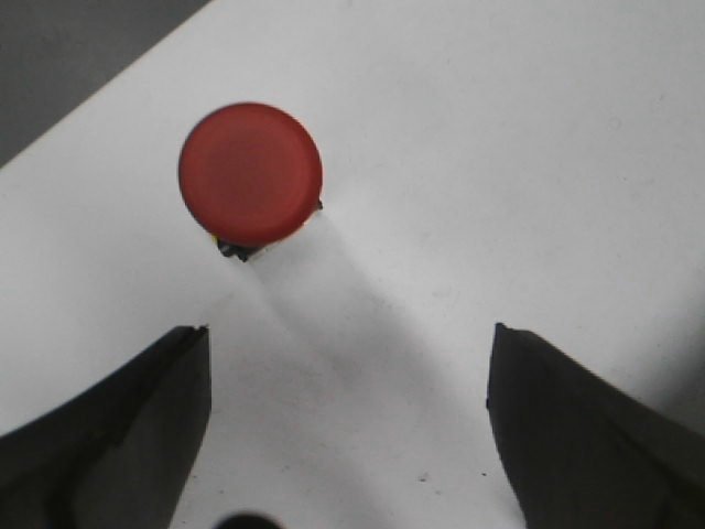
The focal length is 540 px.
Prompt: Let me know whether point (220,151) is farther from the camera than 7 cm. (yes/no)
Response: Yes

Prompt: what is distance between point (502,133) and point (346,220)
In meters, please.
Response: 0.078 m

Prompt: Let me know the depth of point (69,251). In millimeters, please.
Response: 208 mm

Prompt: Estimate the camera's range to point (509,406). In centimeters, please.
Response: 11.0 cm

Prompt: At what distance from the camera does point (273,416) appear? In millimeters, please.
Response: 213 mm

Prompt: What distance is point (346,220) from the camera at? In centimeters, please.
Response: 22.2 cm

